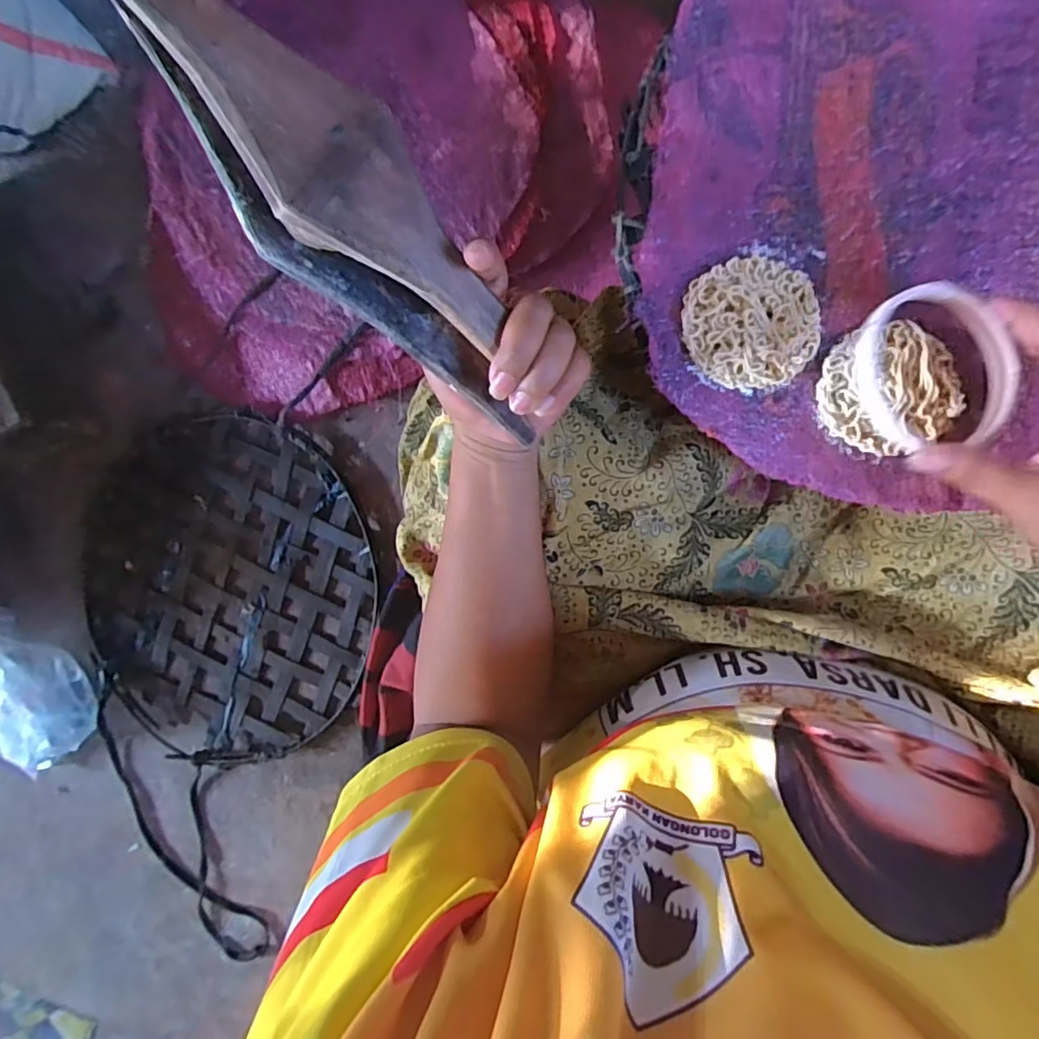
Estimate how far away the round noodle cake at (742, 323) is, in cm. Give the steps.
Edge pixels: (680, 323), (821, 323)
Physical span ≈ 8.4 cm
Span in pixels = 821 − 680 = 141 px
Focal length ≈ 580 px
Distance = focal length × physical span / span in pixels = 580 × 8.4 / 141 = 34.6 cm
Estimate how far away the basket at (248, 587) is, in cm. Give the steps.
Edge pixels: (230, 412), (230, 763)
Physical span ≈ 38.3 cm
Span in pixels = 763 − 412 = 351 px
Distance = focal length × physical span / span in pixels = 580 × 38.3 / 351 = 63.3 cm
